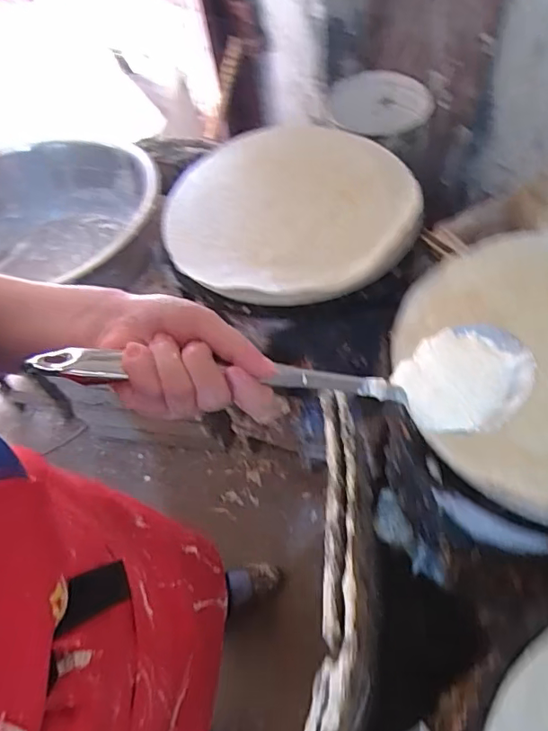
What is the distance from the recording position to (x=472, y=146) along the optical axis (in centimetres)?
166.8

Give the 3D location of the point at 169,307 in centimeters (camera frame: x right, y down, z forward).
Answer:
(-6.4, -3.7, 33.1)

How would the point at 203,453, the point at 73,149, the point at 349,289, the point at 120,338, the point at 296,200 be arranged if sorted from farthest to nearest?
the point at 203,453 → the point at 73,149 → the point at 296,200 → the point at 349,289 → the point at 120,338

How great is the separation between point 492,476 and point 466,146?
1497mm

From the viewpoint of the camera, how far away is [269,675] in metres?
1.229

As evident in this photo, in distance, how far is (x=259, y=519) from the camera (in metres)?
1.450

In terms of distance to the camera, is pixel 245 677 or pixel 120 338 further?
pixel 245 677

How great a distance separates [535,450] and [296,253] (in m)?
0.406

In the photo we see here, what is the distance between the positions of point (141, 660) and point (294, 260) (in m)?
0.500

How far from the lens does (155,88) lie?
1.468m

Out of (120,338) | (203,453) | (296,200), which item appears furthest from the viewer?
(203,453)

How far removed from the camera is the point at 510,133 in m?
1.579

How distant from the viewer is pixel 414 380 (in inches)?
15.43

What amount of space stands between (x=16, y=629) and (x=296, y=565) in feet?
3.884

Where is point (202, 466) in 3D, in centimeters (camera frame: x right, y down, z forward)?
(-19.7, 28.2, 153.0)

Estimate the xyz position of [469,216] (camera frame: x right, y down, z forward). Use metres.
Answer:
(0.603, -0.460, 1.552)

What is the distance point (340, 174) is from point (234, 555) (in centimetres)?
102.0

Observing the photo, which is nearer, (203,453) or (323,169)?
(323,169)

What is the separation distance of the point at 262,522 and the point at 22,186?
1.018 meters

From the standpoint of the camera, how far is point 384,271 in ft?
2.261

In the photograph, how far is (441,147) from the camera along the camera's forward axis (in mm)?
1684

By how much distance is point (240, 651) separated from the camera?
4.185 ft

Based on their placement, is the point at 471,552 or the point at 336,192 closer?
the point at 471,552
